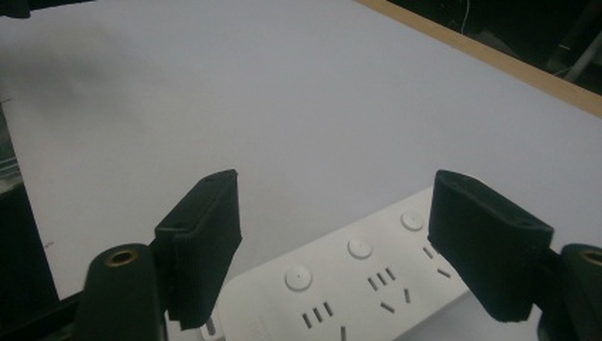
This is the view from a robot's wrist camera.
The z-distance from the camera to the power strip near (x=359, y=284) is 6.8 in.
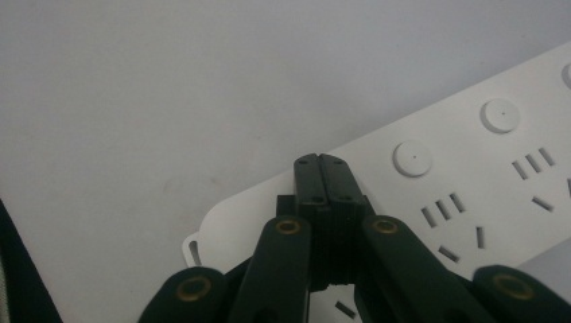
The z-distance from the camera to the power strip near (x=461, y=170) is 4.5 in.
